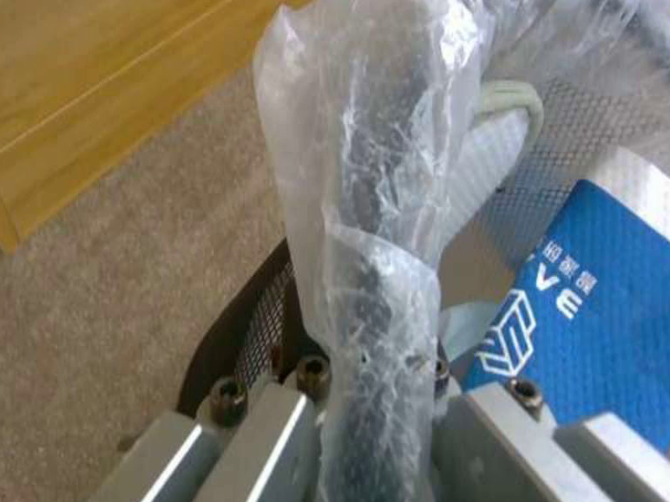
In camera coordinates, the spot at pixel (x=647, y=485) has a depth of 2.9 inches.
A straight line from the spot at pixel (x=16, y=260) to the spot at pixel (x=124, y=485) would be 16.5 inches long.
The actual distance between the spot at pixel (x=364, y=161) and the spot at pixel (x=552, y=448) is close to 2.3 inches.
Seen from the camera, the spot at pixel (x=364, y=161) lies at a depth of 4.0 inches.
